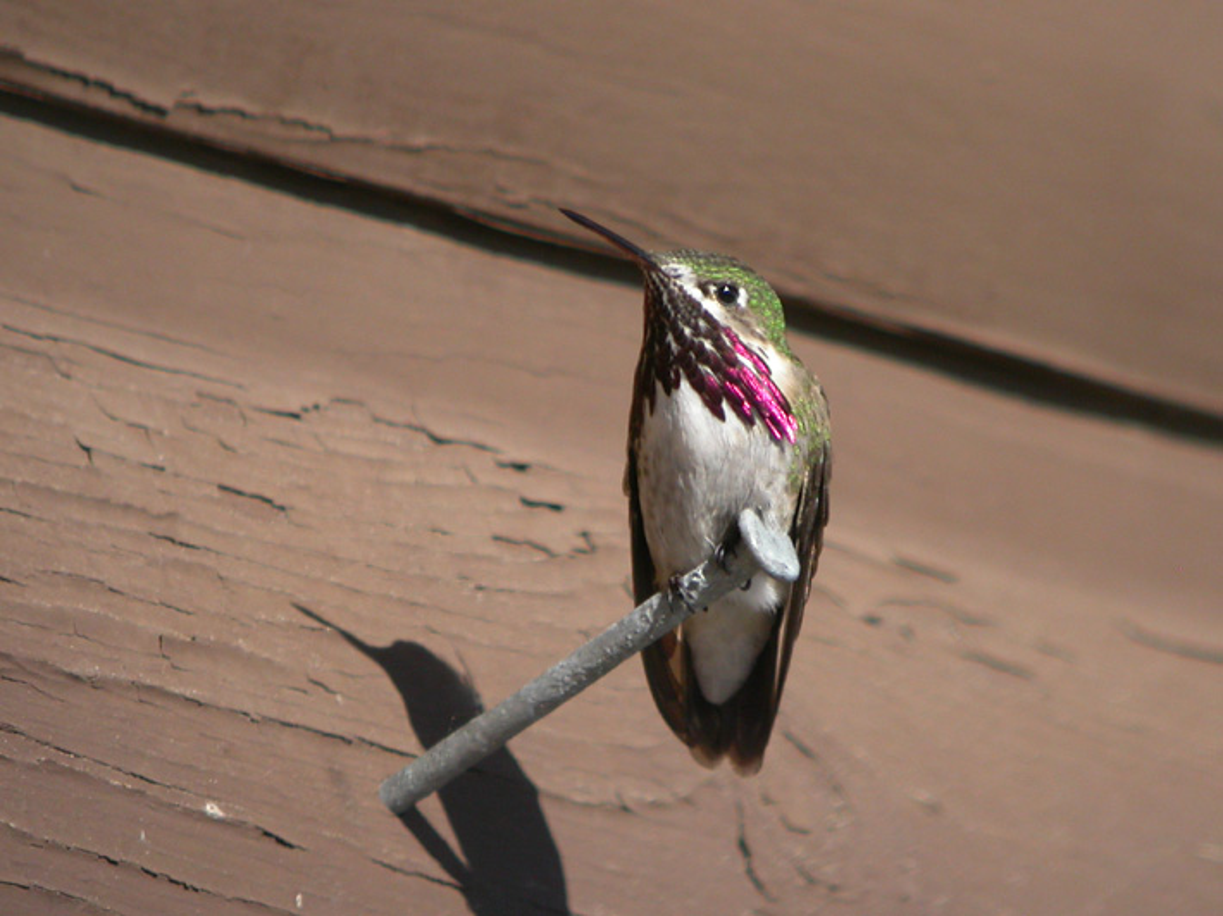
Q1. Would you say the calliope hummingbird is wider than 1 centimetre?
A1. yes

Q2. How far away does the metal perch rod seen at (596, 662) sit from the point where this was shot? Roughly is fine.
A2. 18 centimetres

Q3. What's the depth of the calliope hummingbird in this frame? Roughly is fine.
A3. 21 centimetres

